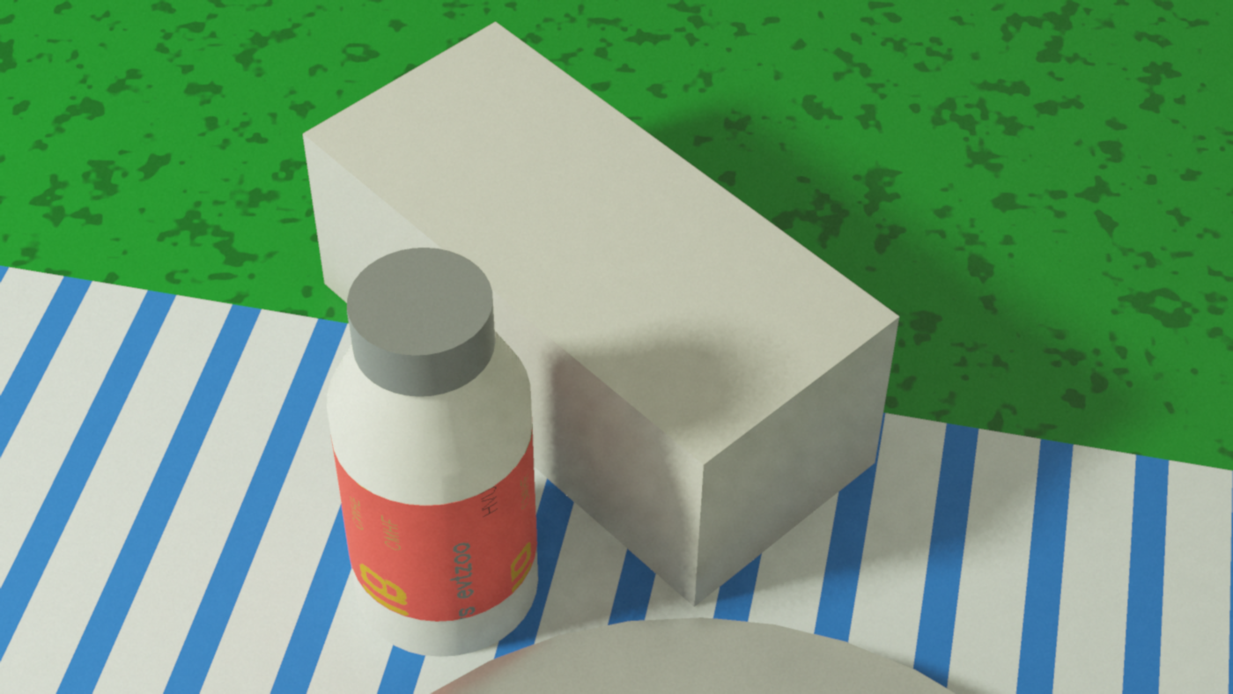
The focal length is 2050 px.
In camera coordinates, point (x=417, y=363) has a depth of 41 centimeters.
Taking depth into account, the bottle at (x=434, y=456) and point (x=196, y=468) are 11 centimeters apart.
Of point (x=852, y=107) and point (x=535, y=388), the more remote from the camera is point (x=852, y=107).
Of point (x=819, y=237) and point (x=681, y=628), the shallower in depth is point (x=681, y=628).
Seen from the camera, point (x=196, y=468) lies further off than point (x=451, y=301) by about 10 centimeters.
The distance from the camera to the bottle at (x=434, y=456) comes out to 43 centimeters.
From where the picture was taken, the block at (x=618, y=302) is about 48 centimeters away.
In the real scene, point (x=451, y=301) and the block at (x=618, y=302) are separated by 7 centimeters, point to point.
